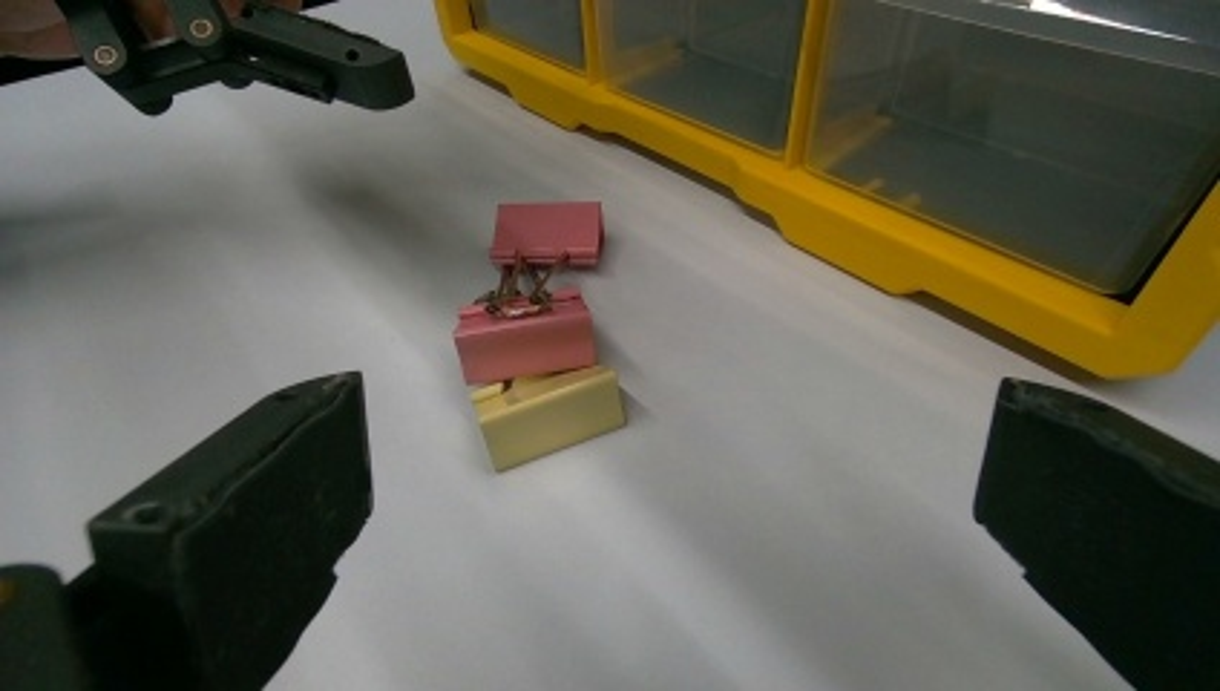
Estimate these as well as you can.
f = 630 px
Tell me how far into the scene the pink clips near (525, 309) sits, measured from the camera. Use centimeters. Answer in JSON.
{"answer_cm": 19.5}
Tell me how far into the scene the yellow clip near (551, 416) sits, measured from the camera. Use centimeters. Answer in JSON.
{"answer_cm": 18.1}
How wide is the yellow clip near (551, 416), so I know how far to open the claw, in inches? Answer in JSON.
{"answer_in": 0.8}
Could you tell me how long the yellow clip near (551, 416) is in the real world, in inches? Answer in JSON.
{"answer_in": 1.7}
